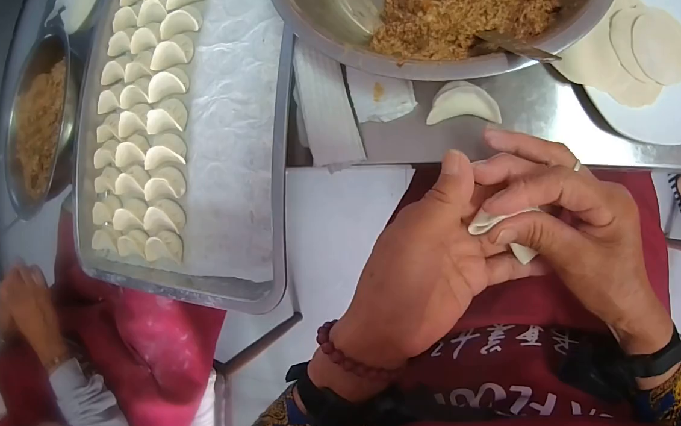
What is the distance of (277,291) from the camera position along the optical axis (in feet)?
0.99

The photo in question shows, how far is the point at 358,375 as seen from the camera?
0.21 meters

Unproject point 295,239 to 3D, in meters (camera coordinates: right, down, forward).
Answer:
(-0.112, 0.063, 0.904)

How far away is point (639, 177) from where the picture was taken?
1.088 feet

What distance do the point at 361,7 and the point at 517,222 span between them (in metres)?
0.24

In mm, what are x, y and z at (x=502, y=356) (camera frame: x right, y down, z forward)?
(128, 119, 265)

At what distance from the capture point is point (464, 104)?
0.28 m

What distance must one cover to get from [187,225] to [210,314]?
0.27 metres

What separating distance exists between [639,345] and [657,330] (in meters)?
0.02

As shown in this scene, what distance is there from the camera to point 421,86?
303 mm

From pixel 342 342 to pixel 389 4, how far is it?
10.94 inches

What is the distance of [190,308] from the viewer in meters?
0.55

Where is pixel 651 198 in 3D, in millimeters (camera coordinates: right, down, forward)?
(360, -17, 321)

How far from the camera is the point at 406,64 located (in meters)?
0.22

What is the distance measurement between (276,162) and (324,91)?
72 mm

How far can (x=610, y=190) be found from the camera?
161mm

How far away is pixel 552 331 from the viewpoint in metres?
0.27
